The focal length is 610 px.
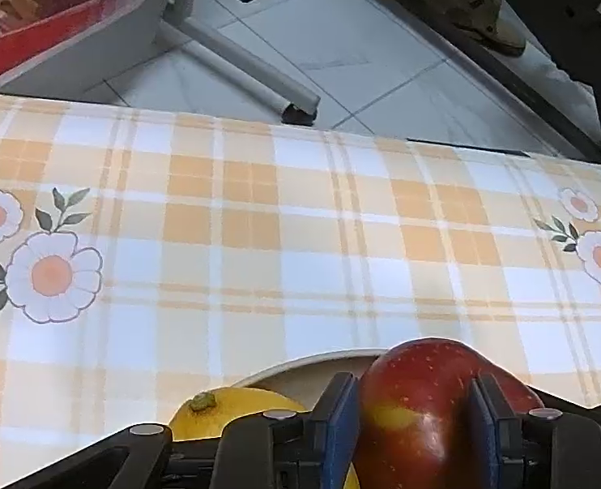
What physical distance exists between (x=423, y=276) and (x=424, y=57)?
101.0 cm

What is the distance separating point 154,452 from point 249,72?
0.93 metres

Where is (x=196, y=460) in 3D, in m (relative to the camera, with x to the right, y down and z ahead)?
(-0.019, 0.036, 0.098)

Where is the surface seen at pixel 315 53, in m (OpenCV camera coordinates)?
(0.020, -0.353, 1.093)

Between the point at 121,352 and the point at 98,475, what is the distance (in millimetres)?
123

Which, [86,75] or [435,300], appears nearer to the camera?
[435,300]

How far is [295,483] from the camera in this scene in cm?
10.6

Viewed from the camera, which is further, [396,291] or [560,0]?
[560,0]

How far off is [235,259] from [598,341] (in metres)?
0.17

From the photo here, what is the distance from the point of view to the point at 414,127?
1.05 meters

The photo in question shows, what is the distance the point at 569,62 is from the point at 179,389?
3.390 feet

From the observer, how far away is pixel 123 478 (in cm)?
8.3

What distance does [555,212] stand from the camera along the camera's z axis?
0.30 metres

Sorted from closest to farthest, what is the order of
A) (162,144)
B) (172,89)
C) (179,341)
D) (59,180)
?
(179,341) < (59,180) < (162,144) < (172,89)

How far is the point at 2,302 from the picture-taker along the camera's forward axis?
20.7cm

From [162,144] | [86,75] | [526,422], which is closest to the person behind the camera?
[526,422]

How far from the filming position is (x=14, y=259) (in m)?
0.22

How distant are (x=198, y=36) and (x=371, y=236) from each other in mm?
790

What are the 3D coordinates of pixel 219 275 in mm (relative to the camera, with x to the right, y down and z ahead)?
(-32, 12, 236)

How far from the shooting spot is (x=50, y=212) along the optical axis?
0.23 m

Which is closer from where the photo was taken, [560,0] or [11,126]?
[11,126]

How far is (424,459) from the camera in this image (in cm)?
14.3

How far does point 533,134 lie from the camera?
3.671 feet
